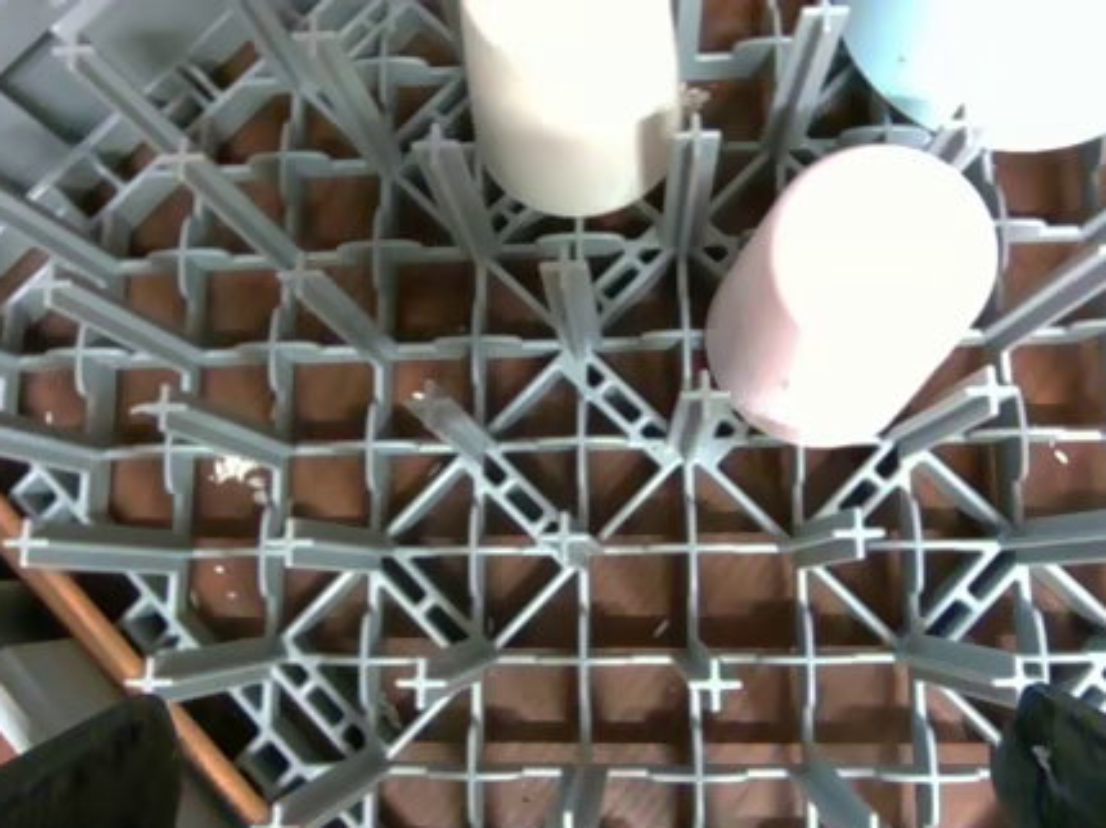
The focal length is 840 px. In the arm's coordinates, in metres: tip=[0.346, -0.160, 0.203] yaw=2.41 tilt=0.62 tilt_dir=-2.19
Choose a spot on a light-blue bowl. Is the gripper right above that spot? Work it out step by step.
Light-blue bowl: at (1024, 63)
Where the gripper would land: (621, 669)
Gap right in the picture ≈ 0.121 m
Gap up in the picture ≈ 0.178 m
Picture right, in the arm's axes = (cos(yaw), sin(yaw)) = (cos(2.41), sin(2.41)) = (-0.744, 0.668)
Picture up, in the arm's axes = (-sin(yaw), cos(yaw)) = (-0.668, -0.744)
Move = gap right * picture right + gap up * picture up = 0.121 * (-0.744, 0.668) + 0.178 * (-0.668, -0.744) = (-0.209, -0.052) m
New position = tip + move = (0.346, -0.160) + (-0.209, -0.052) = (0.137, -0.212) m
Distance to move = sqrt((-0.209)^2 + (-0.052)^2) = 0.215 m
Lined up (within 0.02 m)? 0.215 >= 0.02, so no
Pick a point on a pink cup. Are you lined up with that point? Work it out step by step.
Pink cup: at (847, 291)
Where the gripper would land: (621, 669)
Gap right in the picture ≈ 0.058 m
Gap up in the picture ≈ 0.097 m
Picture right, in the arm's axes = (cos(yaw), sin(yaw)) = (cos(2.41), sin(2.41)) = (-0.744, 0.668)
Picture up, in the arm's axes = (-sin(yaw), cos(yaw)) = (-0.668, -0.744)
Move = gap right * picture right + gap up * picture up = 0.058 * (-0.744, 0.668) + 0.097 * (-0.668, -0.744) = (-0.108, -0.033) m
New position = tip + move = (0.346, -0.160) + (-0.108, -0.033) = (0.238, -0.193) m
Distance to move = sqrt((-0.108)^2 + (-0.033)^2) = 0.113 m
Lined up (within 0.02 m)? 0.113 >= 0.02, so no
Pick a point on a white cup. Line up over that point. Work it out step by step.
White cup: at (569, 96)
Where the gripper would land: (621, 669)
Gap right in the picture ≈ -0.013 m
Gap up in the picture ≈ 0.164 m
Picture right, in the arm's axes = (cos(yaw), sin(yaw)) = (cos(2.41), sin(2.41)) = (-0.744, 0.668)
Picture up, in the arm's axes = (-sin(yaw), cos(yaw)) = (-0.668, -0.744)
Move = gap right * picture right + gap up * picture up = -0.013 * (-0.744, 0.668) + 0.164 * (-0.668, -0.744) = (-0.100, -0.131) m
New position = tip + move = (0.346, -0.160) + (-0.100, -0.131) = (0.246, -0.291) m
Distance to move = sqrt((-0.100)^2 + (-0.131)^2) = 0.165 m
Lined up already (within 0.02 m)? 0.165 >= 0.02, so no
